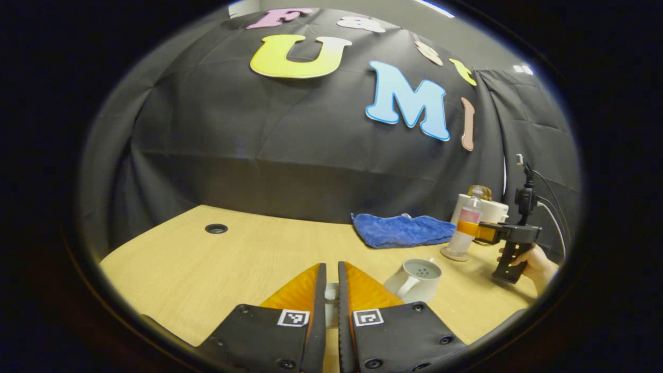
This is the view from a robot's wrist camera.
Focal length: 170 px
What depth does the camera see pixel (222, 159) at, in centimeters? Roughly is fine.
43 centimeters
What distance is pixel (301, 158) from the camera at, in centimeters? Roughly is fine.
48 centimeters
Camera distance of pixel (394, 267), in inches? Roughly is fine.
12 inches
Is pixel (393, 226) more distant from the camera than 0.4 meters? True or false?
True
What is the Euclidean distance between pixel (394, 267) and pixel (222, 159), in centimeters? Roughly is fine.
56 centimeters
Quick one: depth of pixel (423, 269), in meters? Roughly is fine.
0.20 meters
